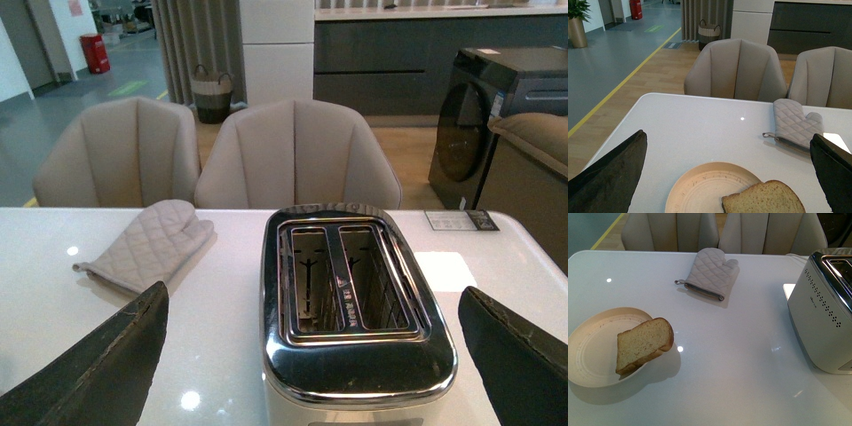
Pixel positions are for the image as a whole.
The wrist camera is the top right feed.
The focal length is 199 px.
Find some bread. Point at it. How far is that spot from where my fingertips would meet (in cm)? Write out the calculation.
Where the fingertips would meet: pixel (726, 138), depth: about 10.2 cm
Bread: pixel (764, 199), depth: about 38.7 cm
Forward = object depth - fingertip depth = 38.7 - 10.2 = 28.5 cm
Right of the fingertips: about 10.1 cm
Down from the fingertips: about 18.1 cm
Distance = sqrt(forward^2 + right^2 + down^2) = sqrt(28.5^2 + 10.1^2 + 18.1^2) = 35.2 cm
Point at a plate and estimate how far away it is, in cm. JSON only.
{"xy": [700, 187], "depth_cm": 44.9}
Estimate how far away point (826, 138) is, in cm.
60.7
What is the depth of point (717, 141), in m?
0.594
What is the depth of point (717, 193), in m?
0.441
